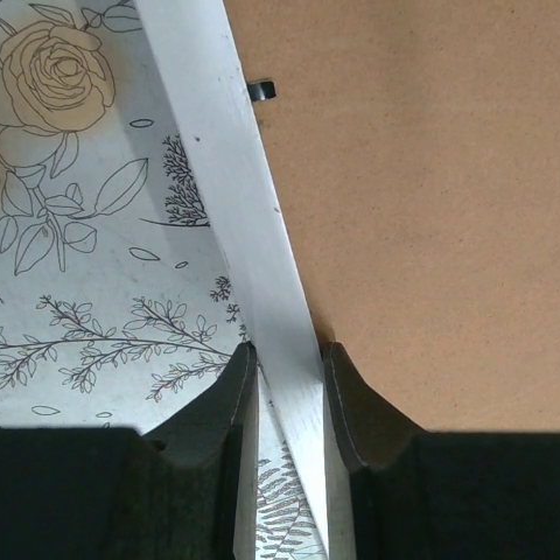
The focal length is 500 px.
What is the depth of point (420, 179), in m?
0.16
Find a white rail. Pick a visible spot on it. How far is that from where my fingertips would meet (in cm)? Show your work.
Where the fingertips would meet: pixel (296, 348), depth ≈ 14.9 cm
White rail: pixel (216, 140), depth ≈ 13.6 cm
Forward = object depth - fingertip depth = 13.6 - 14.9 = -1.3 cm
Right of the fingertips ≈ -2.1 cm
Down from the fingertips ≈ -5.8 cm
Total distance = √(forward² + right² + down²) = √((-1.3)² + (-2.1)² + (-5.8)²) = 6.3 cm
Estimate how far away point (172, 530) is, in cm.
4.4
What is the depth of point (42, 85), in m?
0.13
